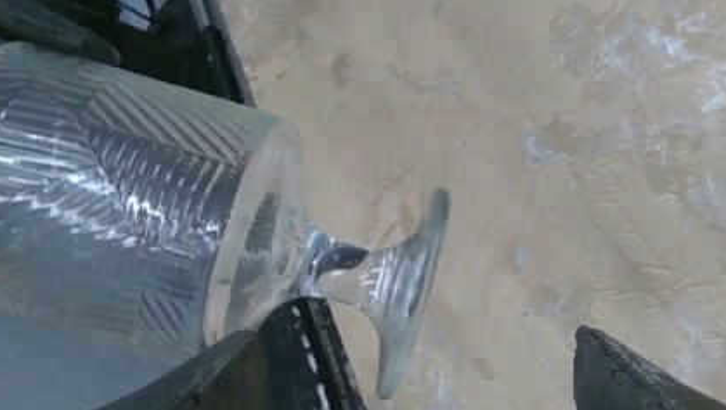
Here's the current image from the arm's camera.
Of the two, the surface at <527, 345> and the surface at <191, 244>, the farther is the surface at <527, 345>.
Of the two, the surface at <373, 25> and the surface at <506, 371>, the farther is the surface at <373, 25>.
Of the two, the surface at <427, 282> and the surface at <477, 120>, the farther is the surface at <477, 120>.
